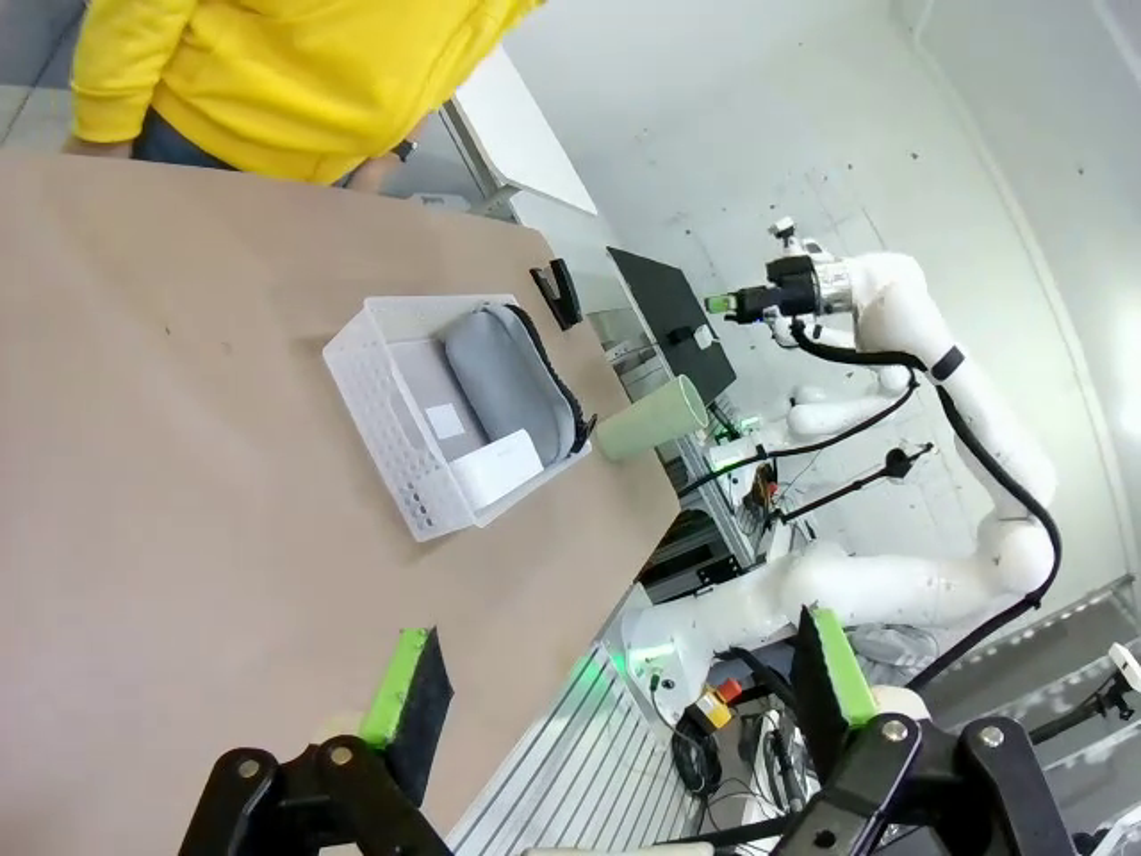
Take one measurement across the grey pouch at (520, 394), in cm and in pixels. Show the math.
Actual size ≈ 18.6 cm
Endpoints: (468, 314), (561, 458)
Size in the image = sqrt((561 - 468)^2 + (458 - 314)^2) = 171 px
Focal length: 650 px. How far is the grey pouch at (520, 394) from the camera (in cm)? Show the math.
Distance from the camera = focal length * actual size / size in the image = 650 * 18.6 / 171 = 70.7 cm
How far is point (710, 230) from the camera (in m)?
2.87
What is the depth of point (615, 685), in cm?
98.3
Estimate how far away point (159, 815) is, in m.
0.26
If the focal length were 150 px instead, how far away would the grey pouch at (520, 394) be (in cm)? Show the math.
Distance from the camera = focal length * actual size / size in the image = 150 * 18.6 / 171 = 16.3 cm
